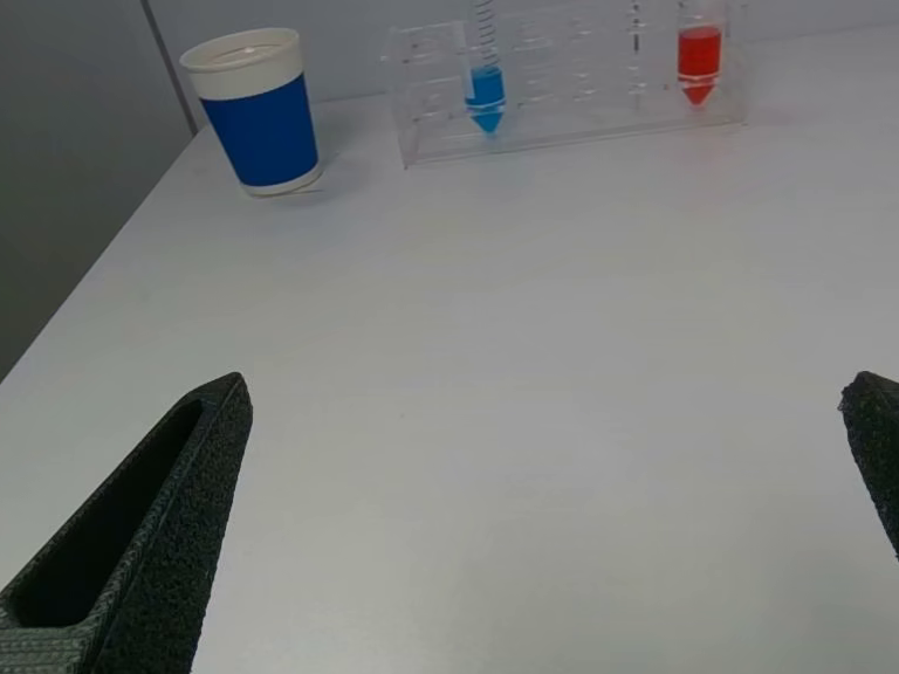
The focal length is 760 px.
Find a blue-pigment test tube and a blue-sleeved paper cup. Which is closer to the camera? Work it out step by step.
Blue-pigment test tube: at (484, 91), depth ≈ 53.4 cm
Blue-sleeved paper cup: at (245, 68), depth ≈ 47.2 cm
Compare the depths: 47.2 < 53.4
Answer: blue-sleeved paper cup
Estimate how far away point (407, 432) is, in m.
0.318
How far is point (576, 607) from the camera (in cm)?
24.3
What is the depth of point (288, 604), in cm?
26.1
